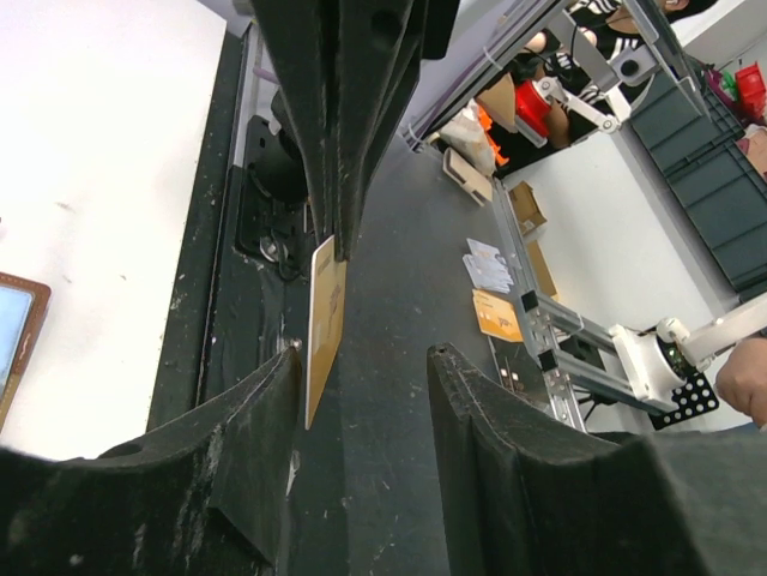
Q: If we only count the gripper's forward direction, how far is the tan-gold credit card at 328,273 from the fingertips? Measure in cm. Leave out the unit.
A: 2.3
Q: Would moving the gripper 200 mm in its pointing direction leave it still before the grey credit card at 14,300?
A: Nope.
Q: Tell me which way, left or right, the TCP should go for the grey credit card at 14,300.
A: left
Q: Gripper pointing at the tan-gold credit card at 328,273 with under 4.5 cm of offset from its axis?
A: Yep.
